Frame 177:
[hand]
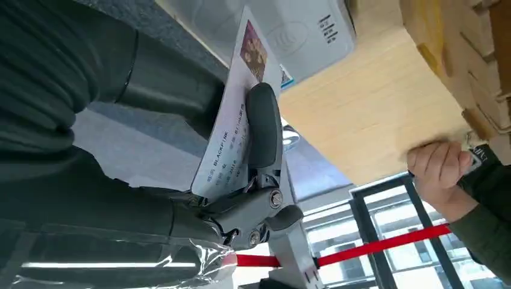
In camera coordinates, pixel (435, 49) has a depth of 6.7 inches.
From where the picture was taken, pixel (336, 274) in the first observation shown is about 121.6 inches away.
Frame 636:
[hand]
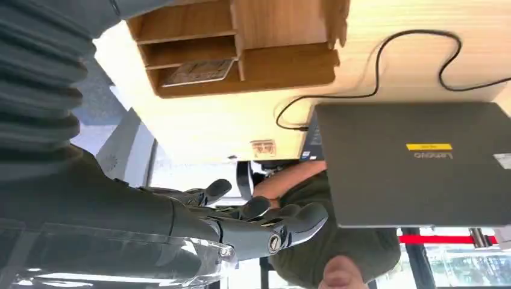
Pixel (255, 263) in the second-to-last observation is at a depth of 40.2 inches.
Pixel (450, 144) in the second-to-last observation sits 17.9 inches from the camera.
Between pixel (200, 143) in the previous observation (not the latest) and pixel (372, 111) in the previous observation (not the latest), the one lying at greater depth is pixel (200, 143) in the previous observation (not the latest).
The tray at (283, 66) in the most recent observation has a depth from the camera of 11.0 inches.
